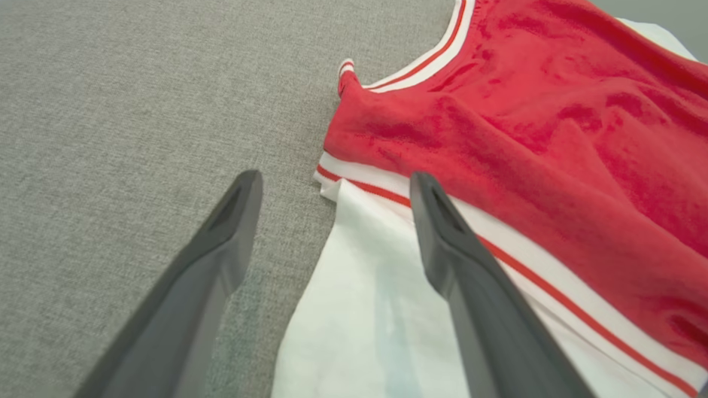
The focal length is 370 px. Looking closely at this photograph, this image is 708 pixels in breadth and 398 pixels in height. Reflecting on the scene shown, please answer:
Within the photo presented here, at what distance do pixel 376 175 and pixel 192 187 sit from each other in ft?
0.259

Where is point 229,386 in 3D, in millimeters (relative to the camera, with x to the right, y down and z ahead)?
(-41, 61, 121)

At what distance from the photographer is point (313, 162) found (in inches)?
6.77

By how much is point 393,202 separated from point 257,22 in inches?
6.31

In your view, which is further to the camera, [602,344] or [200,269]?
[602,344]

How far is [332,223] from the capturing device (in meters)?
0.157

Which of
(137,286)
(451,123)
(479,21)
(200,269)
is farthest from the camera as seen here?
(479,21)

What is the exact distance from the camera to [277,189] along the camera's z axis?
161mm

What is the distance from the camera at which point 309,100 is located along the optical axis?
19.5cm

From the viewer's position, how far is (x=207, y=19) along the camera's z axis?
8.81 inches

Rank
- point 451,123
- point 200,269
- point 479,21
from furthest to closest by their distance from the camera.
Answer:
point 479,21 → point 451,123 → point 200,269

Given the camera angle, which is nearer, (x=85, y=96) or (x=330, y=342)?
(x=330, y=342)

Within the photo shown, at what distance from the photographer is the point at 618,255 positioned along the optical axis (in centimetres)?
14.6

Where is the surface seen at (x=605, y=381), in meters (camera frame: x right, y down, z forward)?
(0.093, 0.067, 0.147)

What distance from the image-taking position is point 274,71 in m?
0.204

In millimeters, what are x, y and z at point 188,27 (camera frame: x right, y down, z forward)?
(-105, -109, 216)

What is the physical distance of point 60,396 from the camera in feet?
0.358

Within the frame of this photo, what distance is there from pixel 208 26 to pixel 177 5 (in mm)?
36

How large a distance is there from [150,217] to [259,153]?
2.13 inches

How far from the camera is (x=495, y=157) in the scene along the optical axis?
0.149 metres

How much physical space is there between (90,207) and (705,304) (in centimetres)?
23.1

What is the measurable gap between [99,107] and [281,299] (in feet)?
0.430
